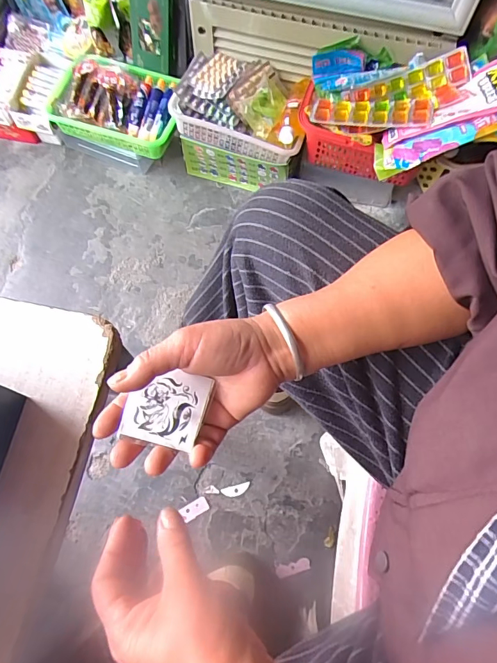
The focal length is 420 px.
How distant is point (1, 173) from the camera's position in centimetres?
95.7

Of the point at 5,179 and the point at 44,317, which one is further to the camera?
the point at 5,179

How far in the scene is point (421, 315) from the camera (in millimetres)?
305

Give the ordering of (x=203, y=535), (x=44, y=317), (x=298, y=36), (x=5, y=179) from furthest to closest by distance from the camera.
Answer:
1. (x=5, y=179)
2. (x=298, y=36)
3. (x=203, y=535)
4. (x=44, y=317)

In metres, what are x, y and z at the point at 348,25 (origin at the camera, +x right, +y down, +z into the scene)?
(0.184, -0.565, 0.770)

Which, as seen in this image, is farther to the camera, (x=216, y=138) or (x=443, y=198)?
(x=216, y=138)

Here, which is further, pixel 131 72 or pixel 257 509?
pixel 131 72

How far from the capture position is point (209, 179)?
3.187 feet

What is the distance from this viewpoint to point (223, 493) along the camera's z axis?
734mm

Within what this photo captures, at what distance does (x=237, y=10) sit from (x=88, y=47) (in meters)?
0.335

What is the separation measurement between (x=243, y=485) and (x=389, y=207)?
0.671 meters

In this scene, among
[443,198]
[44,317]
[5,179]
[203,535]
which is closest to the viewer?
[443,198]

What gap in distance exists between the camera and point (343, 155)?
2.672ft

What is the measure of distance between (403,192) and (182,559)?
87.9 centimetres

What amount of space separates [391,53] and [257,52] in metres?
0.263

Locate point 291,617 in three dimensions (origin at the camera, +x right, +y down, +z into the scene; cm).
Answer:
(6.9, 45.9, 66.9)

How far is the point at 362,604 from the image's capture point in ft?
1.343

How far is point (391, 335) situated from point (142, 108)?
0.807m

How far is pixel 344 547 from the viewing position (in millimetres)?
475

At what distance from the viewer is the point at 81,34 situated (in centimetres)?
91.1

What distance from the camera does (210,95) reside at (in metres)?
0.832

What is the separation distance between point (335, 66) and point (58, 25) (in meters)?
0.653

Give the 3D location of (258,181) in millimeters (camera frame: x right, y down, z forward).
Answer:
(22, -331, 925)
